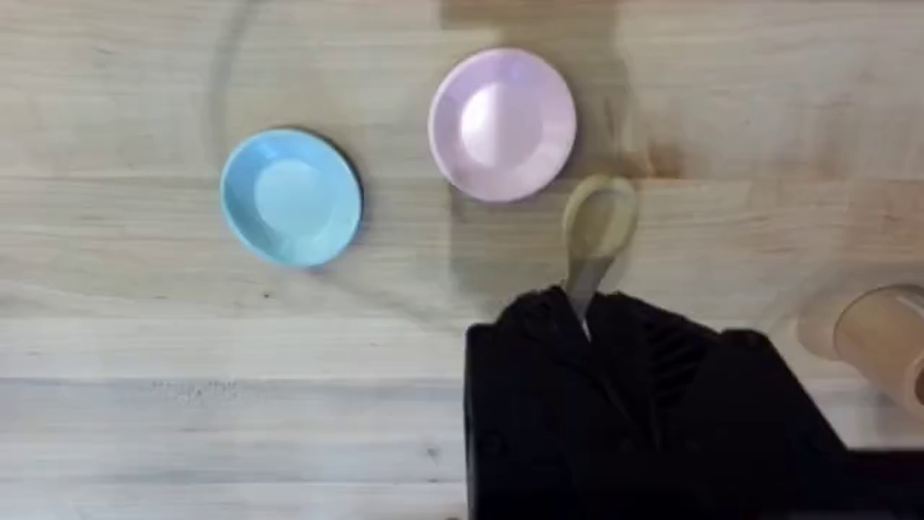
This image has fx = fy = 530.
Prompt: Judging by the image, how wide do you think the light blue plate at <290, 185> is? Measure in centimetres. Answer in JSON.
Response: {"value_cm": 7.9}

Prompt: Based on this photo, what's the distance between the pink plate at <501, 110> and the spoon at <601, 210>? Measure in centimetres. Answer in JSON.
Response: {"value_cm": 8.4}

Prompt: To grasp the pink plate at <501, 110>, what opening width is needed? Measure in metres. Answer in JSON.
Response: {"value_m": 0.078}

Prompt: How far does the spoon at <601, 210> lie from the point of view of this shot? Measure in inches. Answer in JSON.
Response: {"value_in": 12.2}

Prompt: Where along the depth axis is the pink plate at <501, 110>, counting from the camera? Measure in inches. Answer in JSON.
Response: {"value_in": 11.2}

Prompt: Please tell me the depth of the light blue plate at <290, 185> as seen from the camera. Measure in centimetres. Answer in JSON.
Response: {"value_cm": 30.0}

